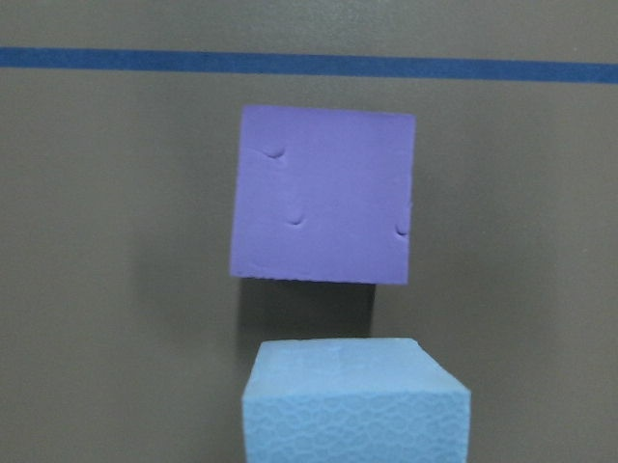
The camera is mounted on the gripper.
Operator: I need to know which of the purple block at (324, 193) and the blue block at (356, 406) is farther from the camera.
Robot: The purple block
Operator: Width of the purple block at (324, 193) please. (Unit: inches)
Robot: Roughly 2.4 inches
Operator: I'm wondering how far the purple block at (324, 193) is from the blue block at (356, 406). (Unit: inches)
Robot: Roughly 2.8 inches
